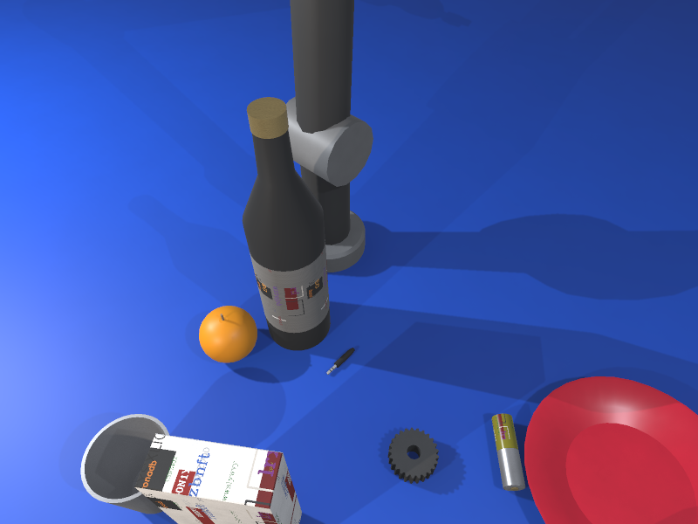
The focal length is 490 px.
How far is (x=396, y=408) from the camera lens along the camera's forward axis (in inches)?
21.10

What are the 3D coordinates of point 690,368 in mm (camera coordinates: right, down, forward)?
(391, 121, 564)

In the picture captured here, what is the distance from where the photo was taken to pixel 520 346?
0.584 meters

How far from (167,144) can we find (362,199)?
0.354 meters

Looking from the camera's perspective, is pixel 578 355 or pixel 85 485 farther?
pixel 578 355

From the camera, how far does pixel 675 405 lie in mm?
515

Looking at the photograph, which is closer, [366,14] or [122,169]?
[122,169]

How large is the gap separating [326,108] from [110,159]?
491 millimetres

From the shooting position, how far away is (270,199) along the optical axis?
419 millimetres

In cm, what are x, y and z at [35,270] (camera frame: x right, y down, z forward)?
(-42.1, 1.1, 66.1)

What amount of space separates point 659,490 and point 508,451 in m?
0.148

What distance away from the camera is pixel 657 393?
52.3 centimetres

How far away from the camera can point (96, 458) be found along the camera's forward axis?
0.433 meters

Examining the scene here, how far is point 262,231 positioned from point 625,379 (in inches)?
16.41

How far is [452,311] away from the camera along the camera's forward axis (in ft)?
2.020

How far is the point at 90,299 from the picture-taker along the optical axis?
631 millimetres
